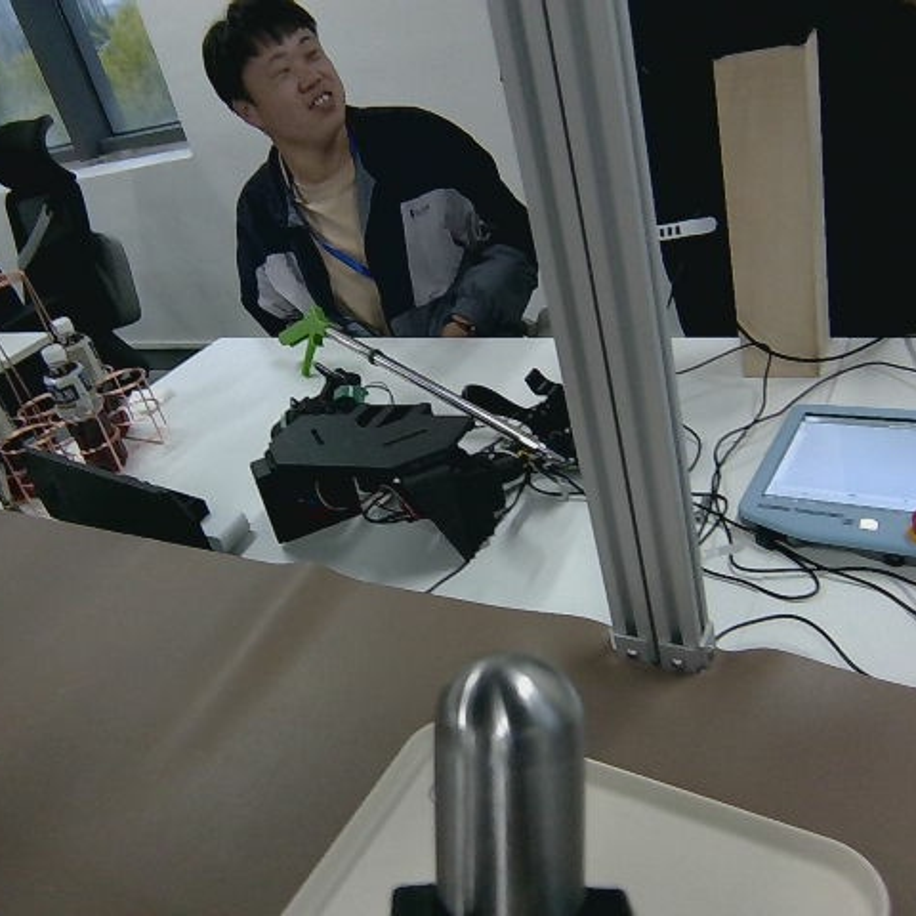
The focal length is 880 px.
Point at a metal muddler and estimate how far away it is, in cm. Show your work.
Position in the image: (510, 733)
Opposite edges: (435, 786), (582, 784)
Size in pixels = √((582 - 435)² + (786 - 784)²) = 147 px
Physical size ≈ 2.1 cm
Distance = focal length × physical size / size in pixels = 880 × 2.1 / 147 = 12.6 cm
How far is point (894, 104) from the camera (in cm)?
125.1
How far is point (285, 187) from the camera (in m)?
1.691
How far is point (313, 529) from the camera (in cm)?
109.4
